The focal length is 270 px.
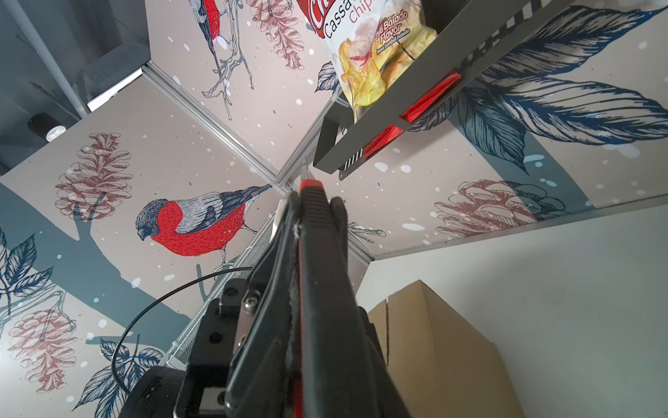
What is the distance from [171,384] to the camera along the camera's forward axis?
0.599 ft

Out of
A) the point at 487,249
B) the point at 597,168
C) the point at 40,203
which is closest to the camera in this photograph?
the point at 597,168

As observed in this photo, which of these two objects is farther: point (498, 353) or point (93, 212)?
point (93, 212)

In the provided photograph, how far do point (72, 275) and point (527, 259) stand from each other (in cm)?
98.9

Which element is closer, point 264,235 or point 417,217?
point 417,217

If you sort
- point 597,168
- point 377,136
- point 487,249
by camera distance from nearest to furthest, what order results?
point 377,136 < point 597,168 < point 487,249

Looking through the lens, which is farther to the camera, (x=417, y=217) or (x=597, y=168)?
(x=417, y=217)

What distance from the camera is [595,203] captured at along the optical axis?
0.459 metres

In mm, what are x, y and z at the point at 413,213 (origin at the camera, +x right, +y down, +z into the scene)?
(209, 9, 721)

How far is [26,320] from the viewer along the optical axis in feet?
1.927

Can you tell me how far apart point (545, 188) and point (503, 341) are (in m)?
0.257

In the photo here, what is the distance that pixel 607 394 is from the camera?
312 mm

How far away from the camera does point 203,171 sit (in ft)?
2.692

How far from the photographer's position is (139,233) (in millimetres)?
716

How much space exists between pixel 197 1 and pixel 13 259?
0.699 meters

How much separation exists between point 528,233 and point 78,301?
100.0 centimetres

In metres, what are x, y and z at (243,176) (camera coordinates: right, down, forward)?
(-0.298, -0.103, 0.873)

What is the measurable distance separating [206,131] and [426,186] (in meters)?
0.693

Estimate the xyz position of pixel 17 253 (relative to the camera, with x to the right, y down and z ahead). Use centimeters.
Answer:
(-74.3, 9.6, 60.3)

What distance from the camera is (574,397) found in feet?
1.087

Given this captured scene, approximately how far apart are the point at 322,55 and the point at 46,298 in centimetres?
81.2

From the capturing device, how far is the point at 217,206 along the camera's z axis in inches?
32.20

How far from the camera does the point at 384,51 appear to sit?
306 mm
